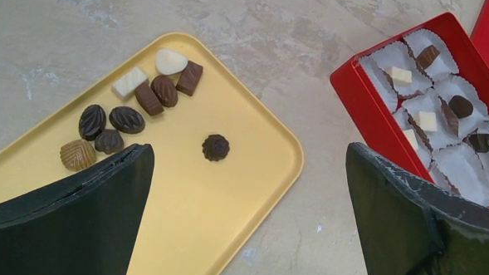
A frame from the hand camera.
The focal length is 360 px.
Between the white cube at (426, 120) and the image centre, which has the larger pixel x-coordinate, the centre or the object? The object
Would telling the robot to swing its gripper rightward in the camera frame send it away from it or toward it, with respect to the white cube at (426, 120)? Toward it
